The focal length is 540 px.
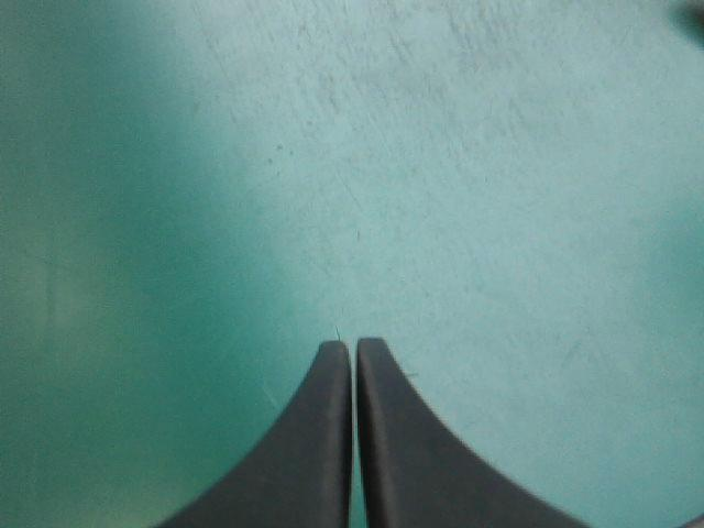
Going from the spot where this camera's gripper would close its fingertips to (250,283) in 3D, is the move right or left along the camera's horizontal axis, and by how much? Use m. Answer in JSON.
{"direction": "left", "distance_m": 0.067}

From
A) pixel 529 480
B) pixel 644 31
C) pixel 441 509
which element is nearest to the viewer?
pixel 441 509

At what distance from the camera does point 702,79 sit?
0.411 m

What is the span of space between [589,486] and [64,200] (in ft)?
1.282

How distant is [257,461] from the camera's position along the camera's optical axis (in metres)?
0.074

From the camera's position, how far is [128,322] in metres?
0.360

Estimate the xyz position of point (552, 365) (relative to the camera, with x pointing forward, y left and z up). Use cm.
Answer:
(33.2, -12.4, -7.8)

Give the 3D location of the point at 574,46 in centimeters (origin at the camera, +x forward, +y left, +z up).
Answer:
(43.0, -17.8, 14.9)

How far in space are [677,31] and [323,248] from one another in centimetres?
32.7

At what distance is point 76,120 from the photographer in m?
0.431

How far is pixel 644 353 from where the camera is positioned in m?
0.332

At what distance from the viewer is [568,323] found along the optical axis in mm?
342

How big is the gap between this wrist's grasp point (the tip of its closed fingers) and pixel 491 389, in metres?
0.233

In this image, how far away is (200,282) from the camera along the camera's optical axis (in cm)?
36.9

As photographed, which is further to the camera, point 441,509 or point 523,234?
point 523,234

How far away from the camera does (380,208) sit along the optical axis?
38.3 centimetres

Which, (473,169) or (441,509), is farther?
(473,169)

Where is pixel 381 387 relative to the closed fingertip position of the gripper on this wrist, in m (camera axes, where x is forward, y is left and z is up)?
(-0.026, -0.004, 0.006)

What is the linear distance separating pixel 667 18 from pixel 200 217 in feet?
1.296

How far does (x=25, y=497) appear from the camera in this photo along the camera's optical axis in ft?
1.047

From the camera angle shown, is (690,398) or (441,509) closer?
(441,509)

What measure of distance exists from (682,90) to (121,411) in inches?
17.66

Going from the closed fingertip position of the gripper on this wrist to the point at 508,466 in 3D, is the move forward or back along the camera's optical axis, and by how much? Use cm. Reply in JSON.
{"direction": "forward", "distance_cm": 19.1}

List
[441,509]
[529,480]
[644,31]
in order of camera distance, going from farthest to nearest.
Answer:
1. [644,31]
2. [529,480]
3. [441,509]

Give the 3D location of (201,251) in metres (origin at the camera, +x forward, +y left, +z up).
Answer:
(0.378, 0.101, -0.010)

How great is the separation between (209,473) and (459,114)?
0.297 m

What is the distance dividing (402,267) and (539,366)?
104 mm
